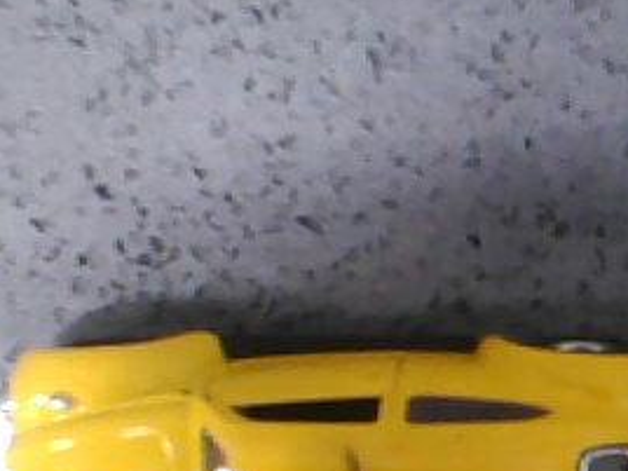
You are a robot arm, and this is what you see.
From where the picture was taken, the spot at [380, 258] is about 17.6cm away.
The real-world distance between the spot at [577, 198] and the spot at [469, 256] is approximately 1.8cm.
The spot at [437, 434] and the spot at [394, 256] sit about 3.9cm from each other.
The picture puts the spot at [394, 256] at a depth of 17.6cm.
The estimated depth of the spot at [193, 392] from the camera is 15.5cm.
The z-distance from the camera to the spot at [437, 434] is 14.3cm.
The spot at [469, 256] lies at roughly 17.4cm from the camera.
